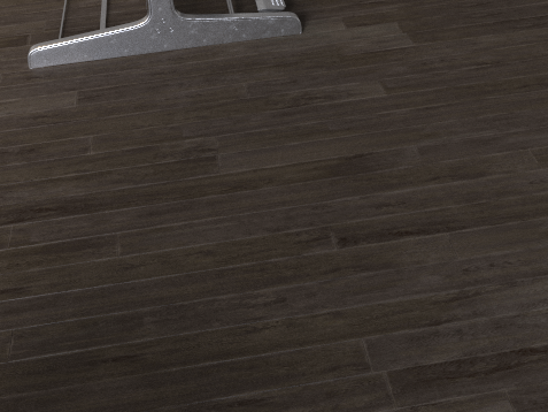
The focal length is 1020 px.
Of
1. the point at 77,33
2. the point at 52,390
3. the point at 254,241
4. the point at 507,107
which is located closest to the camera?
the point at 52,390

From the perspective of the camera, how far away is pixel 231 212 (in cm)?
274

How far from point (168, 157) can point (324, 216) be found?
0.58 m

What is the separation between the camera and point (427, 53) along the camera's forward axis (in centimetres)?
343

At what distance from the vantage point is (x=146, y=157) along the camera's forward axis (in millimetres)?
3024

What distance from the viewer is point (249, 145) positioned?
3025 millimetres

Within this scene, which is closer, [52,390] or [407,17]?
[52,390]

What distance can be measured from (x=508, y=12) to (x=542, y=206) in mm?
1270

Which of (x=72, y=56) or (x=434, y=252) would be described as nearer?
(x=434, y=252)

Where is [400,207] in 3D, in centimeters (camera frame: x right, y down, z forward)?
(33, 0, 268)

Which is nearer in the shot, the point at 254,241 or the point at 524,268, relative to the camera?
the point at 524,268

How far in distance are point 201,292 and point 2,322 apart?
462mm

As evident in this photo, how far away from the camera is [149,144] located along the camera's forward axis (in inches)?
121

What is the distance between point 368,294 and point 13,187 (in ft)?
3.72

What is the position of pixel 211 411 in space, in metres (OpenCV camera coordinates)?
(-0.12, 0.41, 2.15)

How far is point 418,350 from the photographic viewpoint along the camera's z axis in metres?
2.24

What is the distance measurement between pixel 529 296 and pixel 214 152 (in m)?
1.07

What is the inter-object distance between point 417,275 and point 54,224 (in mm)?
987

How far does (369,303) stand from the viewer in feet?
7.81

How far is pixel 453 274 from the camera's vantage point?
8.00 ft

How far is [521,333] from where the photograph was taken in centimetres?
225

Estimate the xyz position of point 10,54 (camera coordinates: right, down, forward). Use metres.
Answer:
(-0.96, -0.55, 3.73)

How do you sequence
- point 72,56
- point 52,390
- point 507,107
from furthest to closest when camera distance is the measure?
point 72,56, point 507,107, point 52,390
